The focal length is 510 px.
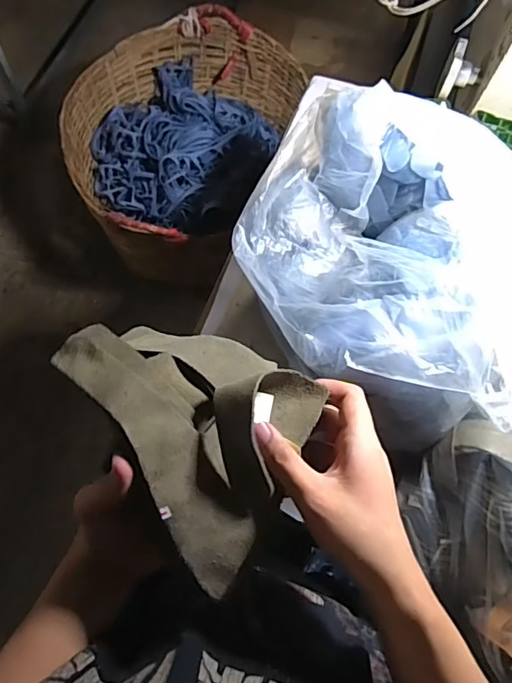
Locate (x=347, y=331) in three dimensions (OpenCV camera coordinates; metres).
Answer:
(0.079, -0.008, 0.441)

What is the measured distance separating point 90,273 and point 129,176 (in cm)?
40.3

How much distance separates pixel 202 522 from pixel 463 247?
1.110 ft

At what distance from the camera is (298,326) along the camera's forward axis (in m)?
0.455

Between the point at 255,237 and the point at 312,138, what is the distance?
13.1 cm

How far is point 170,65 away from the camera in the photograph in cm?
144.4

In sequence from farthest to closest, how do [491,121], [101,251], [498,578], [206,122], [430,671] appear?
1. [101,251]
2. [206,122]
3. [491,121]
4. [498,578]
5. [430,671]

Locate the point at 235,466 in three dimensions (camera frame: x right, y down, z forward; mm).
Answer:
(-14, 84, 348)

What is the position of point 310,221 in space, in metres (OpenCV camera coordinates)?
(0.059, -0.130, 0.557)

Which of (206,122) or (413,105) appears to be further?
(206,122)

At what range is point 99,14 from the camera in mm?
2015

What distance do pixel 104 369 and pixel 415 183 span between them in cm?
36.4

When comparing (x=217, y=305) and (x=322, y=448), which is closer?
(x=322, y=448)

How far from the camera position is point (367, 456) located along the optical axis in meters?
0.348

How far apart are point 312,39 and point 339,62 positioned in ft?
0.566

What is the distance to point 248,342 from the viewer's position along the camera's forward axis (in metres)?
0.707

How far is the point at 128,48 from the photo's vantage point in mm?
1386

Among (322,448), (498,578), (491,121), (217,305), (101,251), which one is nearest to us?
(322,448)

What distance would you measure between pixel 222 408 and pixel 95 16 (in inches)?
86.77

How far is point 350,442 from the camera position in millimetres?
354

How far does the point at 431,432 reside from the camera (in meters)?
0.518

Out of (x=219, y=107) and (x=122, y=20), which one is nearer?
(x=219, y=107)

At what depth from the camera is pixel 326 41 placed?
6.332 ft
